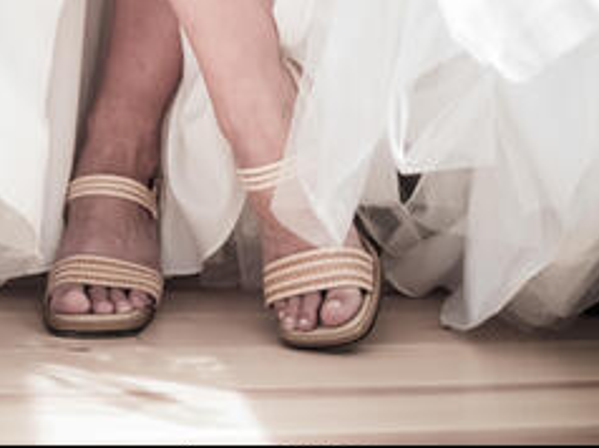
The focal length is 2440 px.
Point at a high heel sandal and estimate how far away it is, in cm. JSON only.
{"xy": [318, 268], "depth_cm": 192.9}
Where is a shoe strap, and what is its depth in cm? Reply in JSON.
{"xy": [104, 275], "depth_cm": 194.7}
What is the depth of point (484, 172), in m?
1.877
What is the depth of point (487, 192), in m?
1.883
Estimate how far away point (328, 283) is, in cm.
192.2
